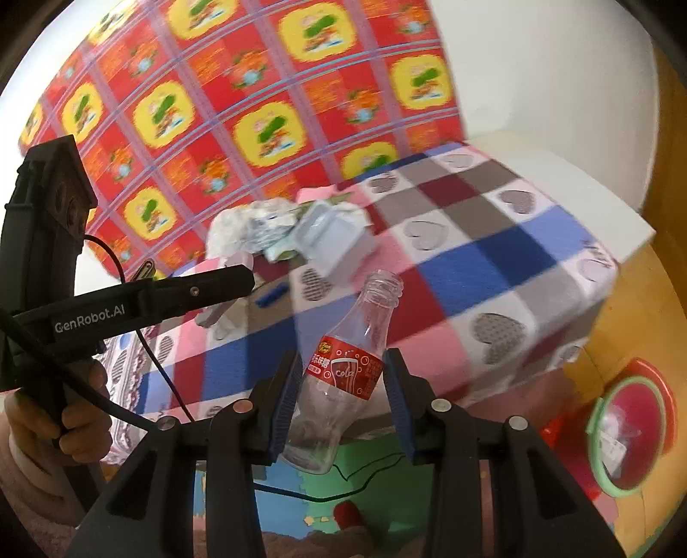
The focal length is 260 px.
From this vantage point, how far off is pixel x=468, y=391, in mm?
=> 206 mm
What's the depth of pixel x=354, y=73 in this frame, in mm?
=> 336 mm
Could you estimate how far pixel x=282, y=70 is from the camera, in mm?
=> 311 mm
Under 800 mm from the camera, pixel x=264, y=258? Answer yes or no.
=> Yes
